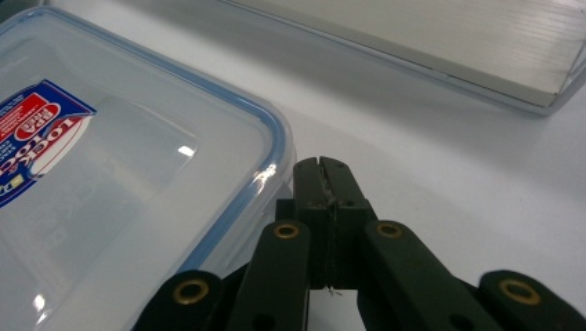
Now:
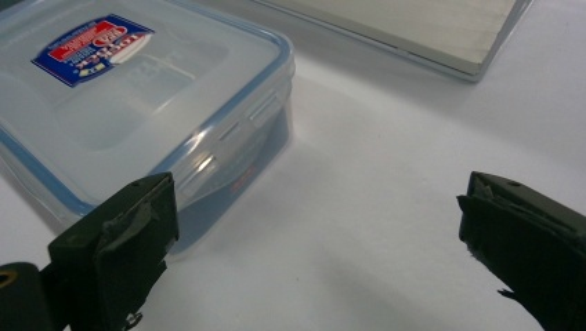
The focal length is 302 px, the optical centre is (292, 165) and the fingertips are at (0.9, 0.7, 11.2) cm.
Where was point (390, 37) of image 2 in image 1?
[423, 57]
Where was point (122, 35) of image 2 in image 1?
[52, 119]
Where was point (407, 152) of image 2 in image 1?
[458, 233]
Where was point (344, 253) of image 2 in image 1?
out of view
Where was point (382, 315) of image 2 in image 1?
out of view
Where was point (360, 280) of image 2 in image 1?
out of view
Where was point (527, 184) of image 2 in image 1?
out of view
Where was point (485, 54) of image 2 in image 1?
[564, 78]
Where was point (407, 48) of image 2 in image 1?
[446, 71]
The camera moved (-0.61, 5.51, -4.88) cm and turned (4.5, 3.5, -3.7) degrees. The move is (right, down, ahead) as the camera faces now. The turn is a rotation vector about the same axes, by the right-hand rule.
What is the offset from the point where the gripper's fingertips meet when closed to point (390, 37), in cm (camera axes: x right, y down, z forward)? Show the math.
Same point in image 1: (423, 57)
Lens distortion: small
Without the rotation = (423, 57) rotated by (-4.5, -3.5, 3.7) degrees = (404, 93)
Disparity in y = 93 − 37 = 56 px
Pixels from centre = 93 − 165 = -72 px
Depth = (focal length × move down − pixels from centre × move ahead) ÷ disparity = (302 × 5.51 − (-72) × (-4.88)) ÷ 56 = (1664.02 − 351.36) ÷ 56 = 1312.66 ÷ 56 = 23.4 cm
Right of the camera = (x − centre x) × depth ÷ focal length = (390 − 292) × 23.4 ÷ 302 = 7.6 cm
Down from the camera = (y − centre y) × depth ÷ focal length = (37 − 165) × 23.4 ÷ 302 = -9.9 cm
From the fingertips = (right, down, depth) − fingertips = (7.6, -9.9, 23.4) − (0.9, 0.7, 11.2) = (6.7, -10.6, 12.2) cm
Would the fingertips close on that exact spot? no
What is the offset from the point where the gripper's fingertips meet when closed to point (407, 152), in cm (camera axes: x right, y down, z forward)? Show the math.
Same point in image 1: (458, 233)
Lens distortion: small
Without the rotation = (458, 233) rotated by (-4.5, -3.5, 3.7) degrees = (433, 266)
Disparity in y = 266 − 152 = 114 px
Pixels from centre = 266 − 165 = 101 px
Depth = (focal length × move down − pixels from centre × move ahead) ÷ disparity = (302 × 5.51 − 101 × (-4.88)) ÷ 114 = (1664.02 − (-492.88)) ÷ 114 = 2156.9 ÷ 114 = 18.9 cm
Right of the camera = (x − centre x) × depth ÷ focal length = (407 − 292) × 18.9 ÷ 302 = 7.2 cm
Down from the camera = (y − centre y) × depth ÷ focal length = (152 − 165) × 18.9 ÷ 302 = -0.8 cm
From the fingertips = (right, down, depth) − fingertips = (7.2, -0.8, 18.9) − (0.9, 0.7, 11.2) = (6.3, -1.5, 7.7) cm
Would the fingertips close on that exact spot? no
